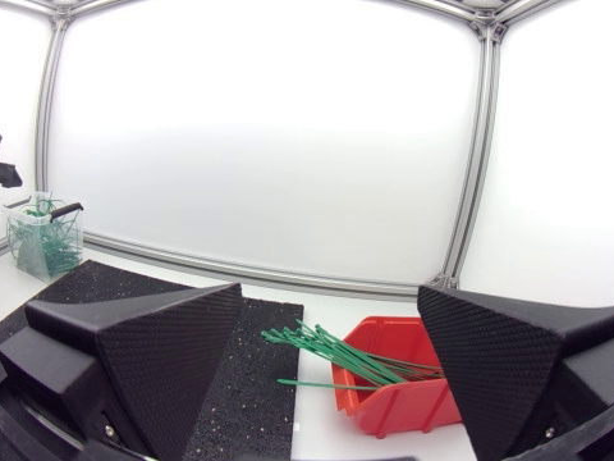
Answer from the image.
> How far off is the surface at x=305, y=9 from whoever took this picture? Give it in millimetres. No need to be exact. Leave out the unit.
549
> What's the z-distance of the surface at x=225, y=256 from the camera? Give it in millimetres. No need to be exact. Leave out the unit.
750
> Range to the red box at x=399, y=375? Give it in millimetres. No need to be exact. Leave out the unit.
420
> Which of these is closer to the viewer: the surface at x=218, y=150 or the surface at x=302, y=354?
surface at x=302, y=354
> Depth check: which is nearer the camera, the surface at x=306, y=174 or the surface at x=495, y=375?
surface at x=495, y=375
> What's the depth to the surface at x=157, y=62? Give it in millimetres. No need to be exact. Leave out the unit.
600
